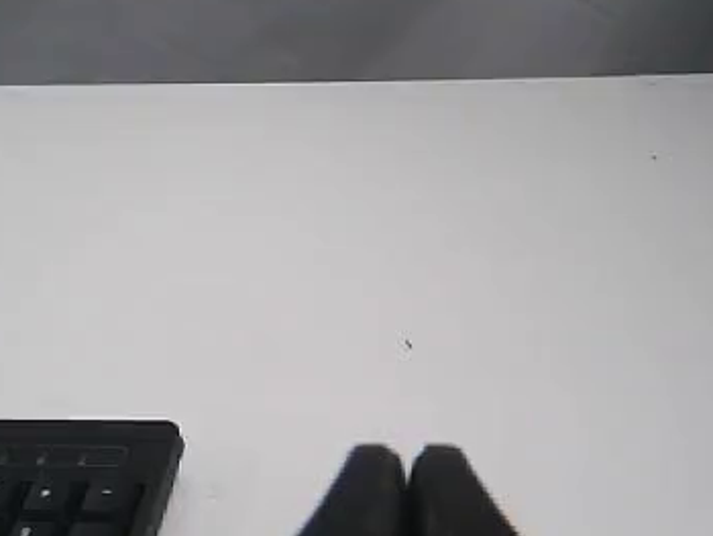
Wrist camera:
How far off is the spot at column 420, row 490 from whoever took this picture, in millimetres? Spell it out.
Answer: one hundred one millimetres
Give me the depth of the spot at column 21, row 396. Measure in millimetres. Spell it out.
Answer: four hundred twenty-five millimetres
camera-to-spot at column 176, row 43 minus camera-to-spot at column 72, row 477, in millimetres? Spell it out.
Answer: five hundred eighty-six millimetres
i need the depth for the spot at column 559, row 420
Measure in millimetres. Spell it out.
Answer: three hundred ninety-six millimetres
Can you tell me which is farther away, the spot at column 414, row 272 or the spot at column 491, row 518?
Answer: the spot at column 414, row 272
